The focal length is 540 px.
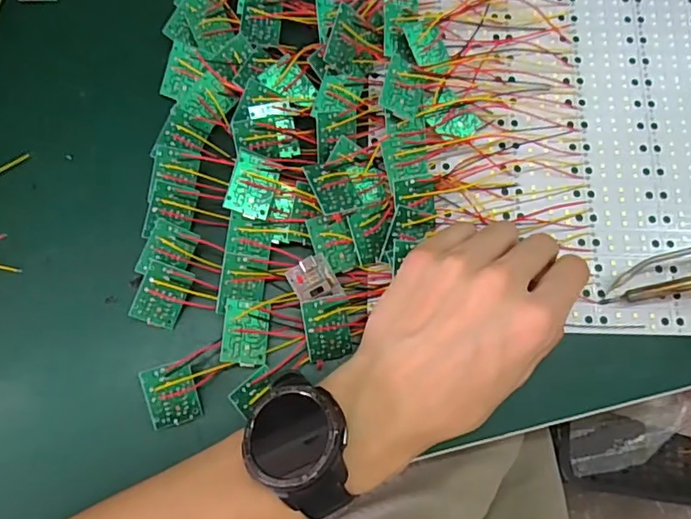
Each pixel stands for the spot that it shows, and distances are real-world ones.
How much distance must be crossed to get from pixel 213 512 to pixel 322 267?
13.8 centimetres

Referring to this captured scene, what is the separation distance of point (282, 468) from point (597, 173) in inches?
10.36

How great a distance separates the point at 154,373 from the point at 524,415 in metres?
0.206

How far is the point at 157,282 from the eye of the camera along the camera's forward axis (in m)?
0.305

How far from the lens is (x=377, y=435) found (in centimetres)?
24.9

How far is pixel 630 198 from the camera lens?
343mm

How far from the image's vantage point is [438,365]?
0.824 ft

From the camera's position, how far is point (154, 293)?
0.306 metres

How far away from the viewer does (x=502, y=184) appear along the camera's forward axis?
341 mm

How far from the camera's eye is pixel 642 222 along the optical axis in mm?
340

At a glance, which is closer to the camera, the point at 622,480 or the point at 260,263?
the point at 260,263

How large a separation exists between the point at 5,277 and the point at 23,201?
5.0 cm

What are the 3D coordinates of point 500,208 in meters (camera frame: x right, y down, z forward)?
(0.097, -0.032, 0.337)

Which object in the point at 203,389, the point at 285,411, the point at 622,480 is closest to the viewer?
the point at 285,411

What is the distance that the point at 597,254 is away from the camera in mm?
334

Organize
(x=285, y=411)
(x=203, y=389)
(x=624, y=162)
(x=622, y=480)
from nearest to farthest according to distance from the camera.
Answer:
(x=285, y=411) < (x=203, y=389) < (x=624, y=162) < (x=622, y=480)

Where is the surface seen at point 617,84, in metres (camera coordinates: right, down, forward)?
(0.182, -0.117, 0.362)

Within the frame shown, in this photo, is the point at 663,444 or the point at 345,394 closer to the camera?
the point at 345,394

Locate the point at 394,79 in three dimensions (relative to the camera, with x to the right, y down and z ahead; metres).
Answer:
(0.030, -0.110, 0.326)

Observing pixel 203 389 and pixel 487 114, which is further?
pixel 487 114

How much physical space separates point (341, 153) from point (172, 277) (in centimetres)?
12.4

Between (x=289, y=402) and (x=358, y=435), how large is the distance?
0.035 m

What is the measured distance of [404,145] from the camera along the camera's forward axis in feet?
1.083
